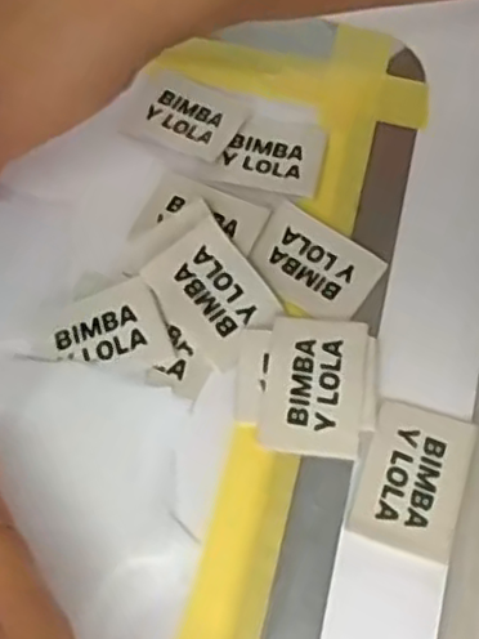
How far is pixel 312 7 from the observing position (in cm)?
29.4

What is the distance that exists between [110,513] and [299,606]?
68 millimetres

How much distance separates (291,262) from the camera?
0.313 meters

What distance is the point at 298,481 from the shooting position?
0.282 meters

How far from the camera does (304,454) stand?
285 mm

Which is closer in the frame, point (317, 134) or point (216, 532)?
point (216, 532)

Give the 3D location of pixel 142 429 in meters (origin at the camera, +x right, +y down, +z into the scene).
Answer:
(-0.033, 0.037, 0.288)

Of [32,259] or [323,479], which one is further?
[32,259]

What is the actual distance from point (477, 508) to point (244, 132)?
0.562ft

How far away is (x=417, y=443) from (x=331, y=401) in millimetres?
33

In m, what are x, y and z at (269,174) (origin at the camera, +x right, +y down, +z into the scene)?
(0.012, -0.059, 0.327)

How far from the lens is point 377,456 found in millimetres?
284

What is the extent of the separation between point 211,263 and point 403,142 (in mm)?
99

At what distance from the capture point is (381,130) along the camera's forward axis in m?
0.335

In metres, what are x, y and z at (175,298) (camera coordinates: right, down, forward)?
(-0.023, -0.008, 0.301)

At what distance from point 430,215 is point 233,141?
0.086 meters

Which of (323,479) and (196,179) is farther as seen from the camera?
(196,179)

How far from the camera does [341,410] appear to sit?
287mm

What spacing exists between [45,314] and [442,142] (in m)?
0.175

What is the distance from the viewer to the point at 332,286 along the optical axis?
0.307m

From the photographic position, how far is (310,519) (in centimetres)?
27.9
